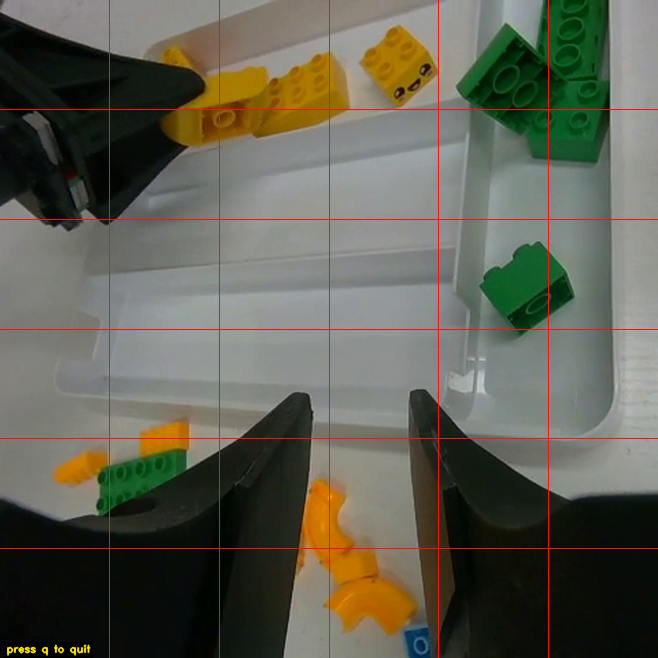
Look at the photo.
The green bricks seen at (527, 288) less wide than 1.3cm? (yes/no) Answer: no
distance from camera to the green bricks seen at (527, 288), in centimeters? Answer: The green bricks seen at (527, 288) sits about 22.3cm away.
